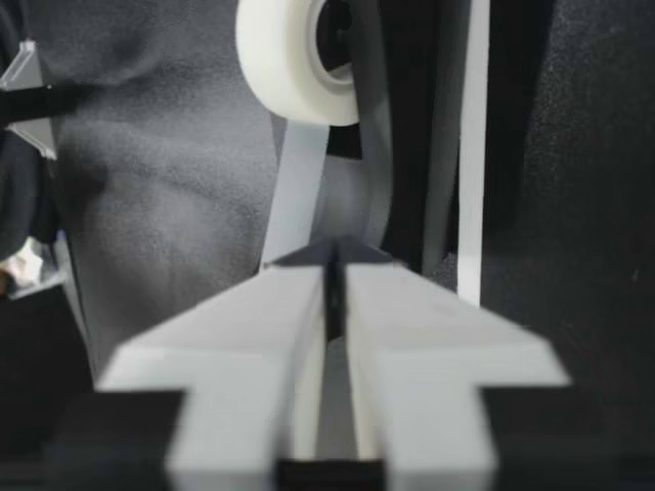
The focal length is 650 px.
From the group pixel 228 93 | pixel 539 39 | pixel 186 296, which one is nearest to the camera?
pixel 539 39

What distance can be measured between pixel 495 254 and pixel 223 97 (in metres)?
0.144

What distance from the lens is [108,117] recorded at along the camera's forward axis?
36.5cm

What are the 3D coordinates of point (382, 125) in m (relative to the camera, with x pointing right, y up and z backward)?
(0.017, 0.038, -0.190)

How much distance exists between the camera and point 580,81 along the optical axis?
0.605 feet

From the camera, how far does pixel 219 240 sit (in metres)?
0.327

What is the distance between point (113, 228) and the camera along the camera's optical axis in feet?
1.307

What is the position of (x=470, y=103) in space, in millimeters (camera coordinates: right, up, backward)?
(47, 49, -211)

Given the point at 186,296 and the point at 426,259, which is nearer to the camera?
the point at 426,259

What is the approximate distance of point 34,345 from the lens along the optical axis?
5.658ft

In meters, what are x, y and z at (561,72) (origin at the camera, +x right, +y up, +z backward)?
(0.068, 0.053, -0.187)

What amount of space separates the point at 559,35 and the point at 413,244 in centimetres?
7.4

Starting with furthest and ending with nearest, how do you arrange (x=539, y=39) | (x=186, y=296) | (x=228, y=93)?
(x=186, y=296)
(x=228, y=93)
(x=539, y=39)

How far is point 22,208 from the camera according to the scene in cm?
71.5

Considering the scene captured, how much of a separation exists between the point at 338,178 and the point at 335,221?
15mm

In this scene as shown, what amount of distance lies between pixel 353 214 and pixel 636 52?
0.302ft

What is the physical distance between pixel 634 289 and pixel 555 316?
2.8 cm

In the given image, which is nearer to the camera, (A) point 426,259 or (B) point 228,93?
(A) point 426,259

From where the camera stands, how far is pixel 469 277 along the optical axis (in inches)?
9.07

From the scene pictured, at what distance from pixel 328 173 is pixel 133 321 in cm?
24.5

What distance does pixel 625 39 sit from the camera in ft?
0.568

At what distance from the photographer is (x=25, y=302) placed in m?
1.718

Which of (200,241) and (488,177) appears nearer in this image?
(488,177)
